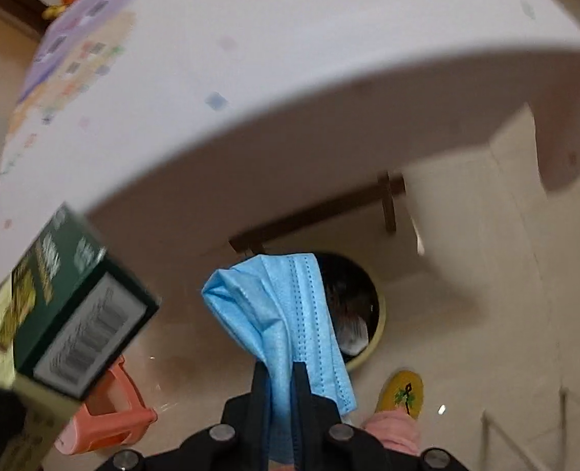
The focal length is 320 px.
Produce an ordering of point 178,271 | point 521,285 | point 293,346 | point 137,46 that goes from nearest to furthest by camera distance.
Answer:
point 293,346, point 137,46, point 521,285, point 178,271

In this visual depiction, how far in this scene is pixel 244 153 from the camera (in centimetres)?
18.5

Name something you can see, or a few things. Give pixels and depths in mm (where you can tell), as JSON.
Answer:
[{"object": "yellow slipper", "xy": [403, 393]}, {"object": "crumpled blue face mask", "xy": [278, 316], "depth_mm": 123}, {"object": "round yellow-rimmed trash bin", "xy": [372, 326], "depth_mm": 528}, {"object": "pink plastic stool", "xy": [109, 418], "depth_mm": 672}]

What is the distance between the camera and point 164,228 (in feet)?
0.765

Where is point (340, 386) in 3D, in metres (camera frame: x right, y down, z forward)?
(0.022, 0.062, 0.118)

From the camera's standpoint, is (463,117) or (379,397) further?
(379,397)

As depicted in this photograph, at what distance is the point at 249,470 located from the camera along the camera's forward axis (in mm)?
63

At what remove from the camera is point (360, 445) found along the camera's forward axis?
0.065 m

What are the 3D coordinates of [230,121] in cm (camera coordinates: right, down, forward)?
(-3.4, -6.8, 17.4)

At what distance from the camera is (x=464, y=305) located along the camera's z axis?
0.670m

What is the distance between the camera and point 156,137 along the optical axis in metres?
0.190

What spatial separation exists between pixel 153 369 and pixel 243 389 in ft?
1.065

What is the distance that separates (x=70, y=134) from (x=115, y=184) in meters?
0.120

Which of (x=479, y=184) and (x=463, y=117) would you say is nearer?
(x=463, y=117)

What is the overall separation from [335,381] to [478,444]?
0.792m

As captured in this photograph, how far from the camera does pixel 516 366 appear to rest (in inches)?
23.15

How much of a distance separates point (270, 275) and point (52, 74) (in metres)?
0.455

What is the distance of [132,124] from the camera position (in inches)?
8.11
